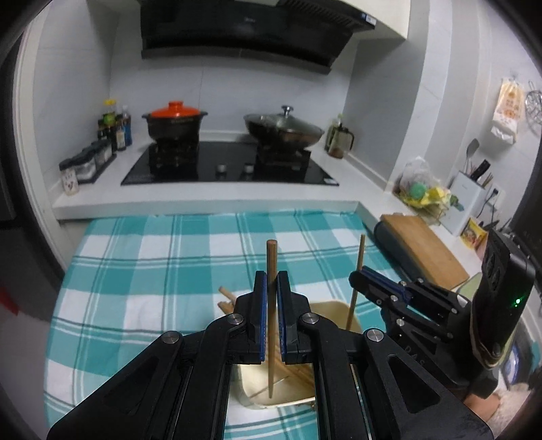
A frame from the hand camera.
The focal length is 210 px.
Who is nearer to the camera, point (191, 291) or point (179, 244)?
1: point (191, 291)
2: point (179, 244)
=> 1
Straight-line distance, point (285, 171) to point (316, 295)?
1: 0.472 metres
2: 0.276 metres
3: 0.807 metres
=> 1
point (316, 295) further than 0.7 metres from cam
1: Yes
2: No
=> 2
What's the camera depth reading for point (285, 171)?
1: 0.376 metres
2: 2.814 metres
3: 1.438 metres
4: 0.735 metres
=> 4
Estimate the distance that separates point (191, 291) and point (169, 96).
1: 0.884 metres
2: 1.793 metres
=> 1
